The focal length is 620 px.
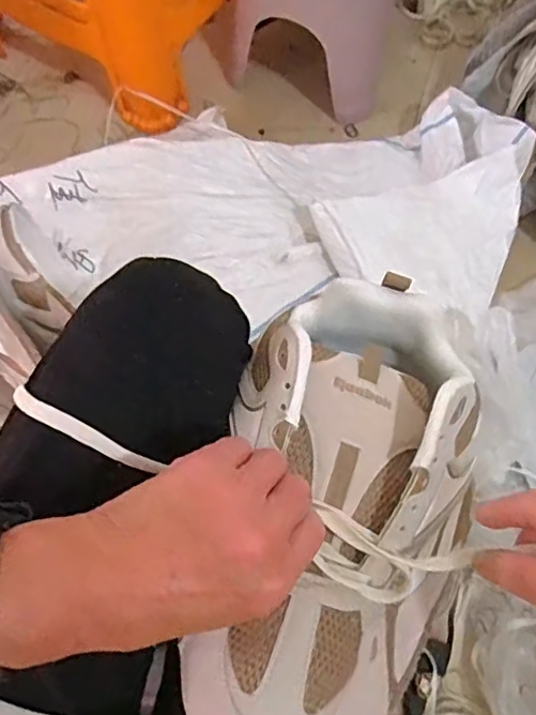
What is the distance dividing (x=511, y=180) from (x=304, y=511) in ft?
2.028

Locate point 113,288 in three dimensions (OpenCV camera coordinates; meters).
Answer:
(-0.083, -0.037, 0.336)

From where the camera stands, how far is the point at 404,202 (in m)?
0.737

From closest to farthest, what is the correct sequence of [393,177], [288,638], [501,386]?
[288,638], [501,386], [393,177]

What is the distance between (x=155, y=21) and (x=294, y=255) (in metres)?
0.369

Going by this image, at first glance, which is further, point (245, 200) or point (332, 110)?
point (332, 110)

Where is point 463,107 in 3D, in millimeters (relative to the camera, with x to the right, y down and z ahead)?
(258, -329, 814)

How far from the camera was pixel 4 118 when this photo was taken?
0.909m

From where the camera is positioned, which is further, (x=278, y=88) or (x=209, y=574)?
(x=278, y=88)

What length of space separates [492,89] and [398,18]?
19.7 centimetres

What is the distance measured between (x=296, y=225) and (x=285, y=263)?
0.071 metres

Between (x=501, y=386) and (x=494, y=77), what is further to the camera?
(x=494, y=77)

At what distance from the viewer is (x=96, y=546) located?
23.0 centimetres

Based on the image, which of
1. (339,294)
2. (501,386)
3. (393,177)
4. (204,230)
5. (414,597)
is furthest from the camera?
(393,177)

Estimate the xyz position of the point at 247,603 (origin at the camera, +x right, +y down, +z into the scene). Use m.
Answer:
(-0.008, 0.093, 0.236)

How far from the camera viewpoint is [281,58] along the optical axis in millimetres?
864

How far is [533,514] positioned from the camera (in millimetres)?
268

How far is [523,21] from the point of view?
0.825 m

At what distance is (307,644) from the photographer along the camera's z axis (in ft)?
0.960

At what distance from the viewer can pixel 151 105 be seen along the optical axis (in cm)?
90.2

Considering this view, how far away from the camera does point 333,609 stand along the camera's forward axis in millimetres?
304

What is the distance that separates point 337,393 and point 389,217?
0.453 meters

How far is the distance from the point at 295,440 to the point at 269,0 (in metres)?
0.711
